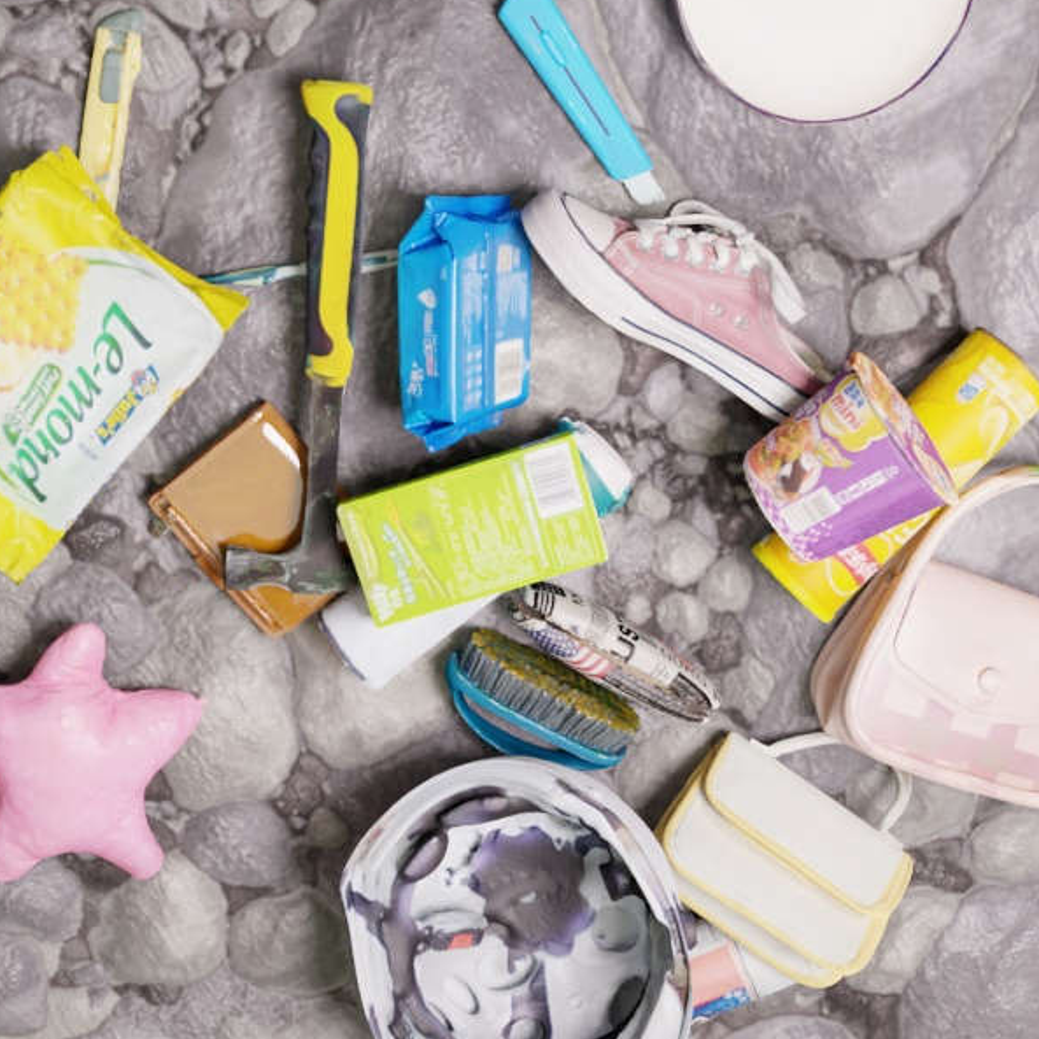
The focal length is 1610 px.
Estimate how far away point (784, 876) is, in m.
1.095
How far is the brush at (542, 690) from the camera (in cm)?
111.2
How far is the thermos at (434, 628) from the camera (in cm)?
107.0
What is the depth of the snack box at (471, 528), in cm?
101.8
